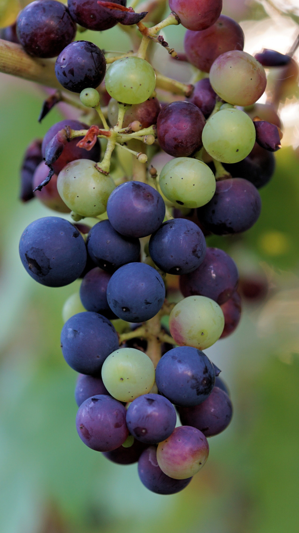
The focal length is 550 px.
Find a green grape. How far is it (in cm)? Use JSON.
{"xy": [84, 187], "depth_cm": 12.8}
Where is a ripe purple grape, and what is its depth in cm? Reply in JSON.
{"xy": [213, 42], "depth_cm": 14.5}
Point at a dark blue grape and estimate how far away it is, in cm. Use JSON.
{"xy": [52, 251], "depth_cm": 12.2}
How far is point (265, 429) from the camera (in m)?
0.20
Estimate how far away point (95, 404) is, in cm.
12.2
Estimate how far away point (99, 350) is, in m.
0.12
